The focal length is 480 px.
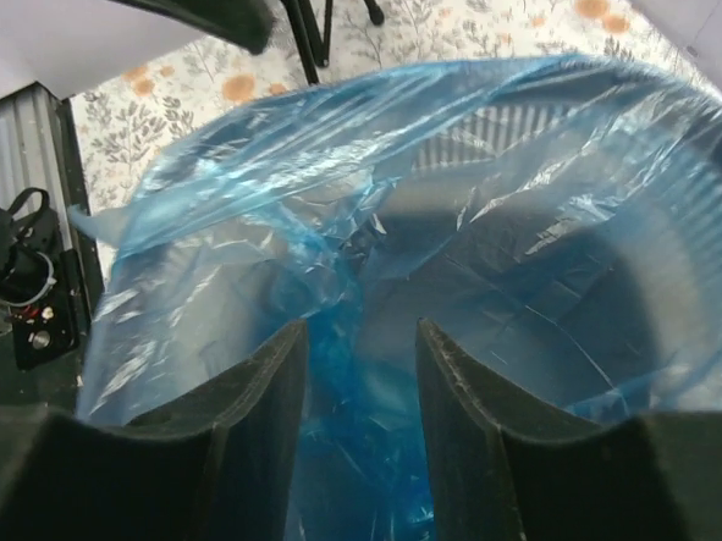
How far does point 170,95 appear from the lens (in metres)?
0.640

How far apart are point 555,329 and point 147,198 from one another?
0.177 m

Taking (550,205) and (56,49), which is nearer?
(550,205)

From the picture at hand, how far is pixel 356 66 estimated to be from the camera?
1.980 ft

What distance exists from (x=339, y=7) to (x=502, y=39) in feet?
0.747

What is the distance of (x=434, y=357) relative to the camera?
0.111m

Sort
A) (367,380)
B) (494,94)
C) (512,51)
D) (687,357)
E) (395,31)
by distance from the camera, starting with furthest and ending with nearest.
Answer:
(395,31)
(512,51)
(367,380)
(494,94)
(687,357)

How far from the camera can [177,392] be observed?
7.02 inches

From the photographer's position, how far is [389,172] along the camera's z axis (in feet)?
0.650

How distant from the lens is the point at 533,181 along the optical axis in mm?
191

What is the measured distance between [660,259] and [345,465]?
175mm

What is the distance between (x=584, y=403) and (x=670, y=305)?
47 millimetres

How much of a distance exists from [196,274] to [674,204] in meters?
0.186

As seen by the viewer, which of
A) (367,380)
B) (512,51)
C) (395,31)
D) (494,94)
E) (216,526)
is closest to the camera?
(216,526)

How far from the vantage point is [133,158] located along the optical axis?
61.0 cm

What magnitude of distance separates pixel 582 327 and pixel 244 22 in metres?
0.169

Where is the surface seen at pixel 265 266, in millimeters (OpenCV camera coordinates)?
(-40, -2, 202)

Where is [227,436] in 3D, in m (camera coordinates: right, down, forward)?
(-0.018, 0.022, 0.063)

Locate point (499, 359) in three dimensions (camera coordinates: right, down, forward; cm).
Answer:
(6.1, 4.0, 21.2)

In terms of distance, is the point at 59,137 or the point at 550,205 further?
the point at 59,137

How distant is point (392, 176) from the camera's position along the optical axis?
199mm

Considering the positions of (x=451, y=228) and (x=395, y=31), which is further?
(x=395, y=31)

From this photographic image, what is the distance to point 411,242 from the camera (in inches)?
8.30
